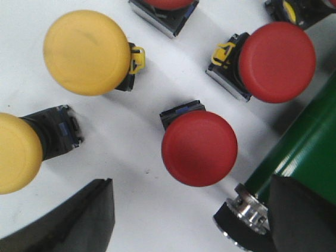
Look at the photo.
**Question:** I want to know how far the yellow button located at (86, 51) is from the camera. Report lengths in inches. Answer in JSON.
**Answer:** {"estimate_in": 5.2}

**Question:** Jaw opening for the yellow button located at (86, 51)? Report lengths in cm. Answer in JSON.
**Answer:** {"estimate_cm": 3.8}

